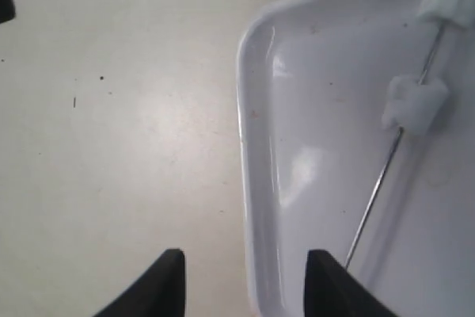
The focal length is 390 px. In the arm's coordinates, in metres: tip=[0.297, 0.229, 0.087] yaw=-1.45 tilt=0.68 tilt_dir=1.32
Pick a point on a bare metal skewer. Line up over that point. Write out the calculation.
Bare metal skewer: pixel (436, 43)
Going straight down, the gripper lands at: (358, 221)
Error right in the image ≈ 0.027 m
Error up in the image ≈ 0.084 m
Image right, in the arm's axes = (cos(yaw), sin(yaw)) = (cos(-1.45), sin(-1.45)) = (0.121, -0.993)
Image up, in the arm's axes = (-sin(yaw), cos(yaw)) = (0.993, 0.121)
Move = error right · image right + error up · image up = 0.027 · (0.121, -0.993) + 0.084 · (0.993, 0.121) = (0.087, -0.017) m
Goal = tip + move = (0.297, 0.229) + (0.087, -0.017) = (0.384, 0.212) m
Length of the move = √(0.087² + (-0.017)²) = 0.089 m
Already lined up (within 0.02 m)? 0.089 ≥ 0.02, so no
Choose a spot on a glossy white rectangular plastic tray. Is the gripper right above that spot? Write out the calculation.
Glossy white rectangular plastic tray: pixel (318, 61)
Going straight down, the gripper lands at: (358, 221)
Error right in the image ≈ -0.028 m
Error up in the image ≈ 0.081 m
Image right, in the arm's axes = (cos(yaw), sin(yaw)) = (cos(-1.45), sin(-1.45)) = (0.121, -0.993)
Image up, in the arm's axes = (-sin(yaw), cos(yaw)) = (0.993, 0.121)
Move = error right · image right + error up · image up = -0.028 · (0.121, -0.993) + 0.081 · (0.993, 0.121) = (0.077, 0.038) m
Goal = tip + move = (0.297, 0.229) + (0.077, 0.038) = (0.374, 0.267) m
Length of the move = √(0.077² + 0.038²) = 0.086 m
Lined up (within 0.02 m)? 0.086 ≥ 0.02, so no
